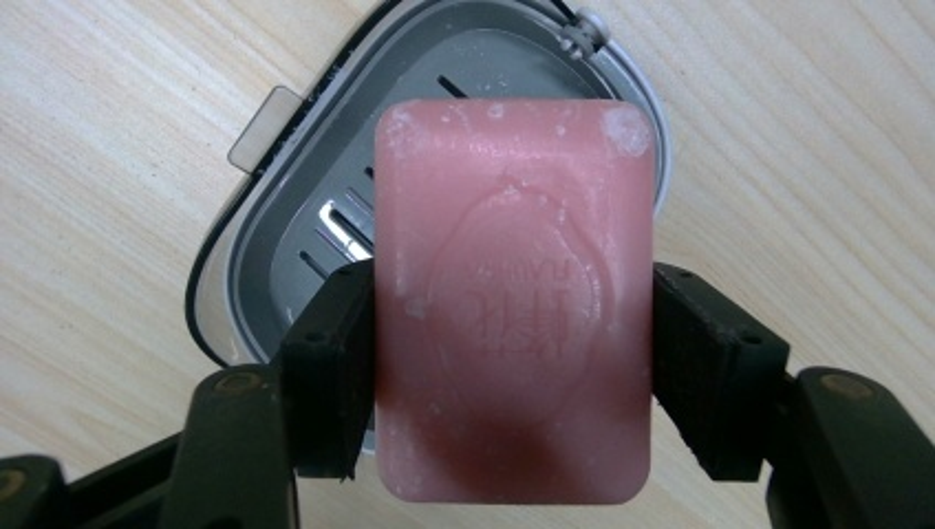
Of the grey soap dish and the pink soap bar, the camera is closer to the pink soap bar.
The estimated width of the pink soap bar is 49mm.
Lengthwise, the pink soap bar comes in at around 72mm.
